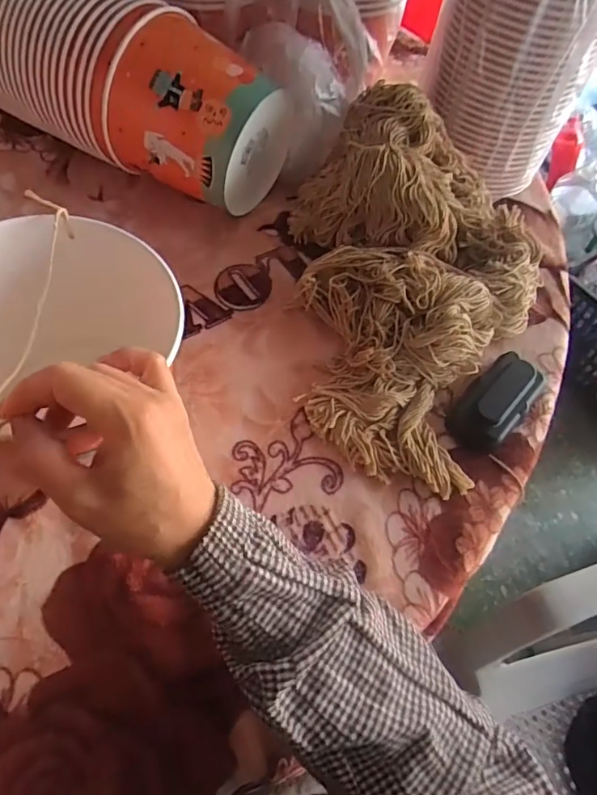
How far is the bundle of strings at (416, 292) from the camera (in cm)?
46.8
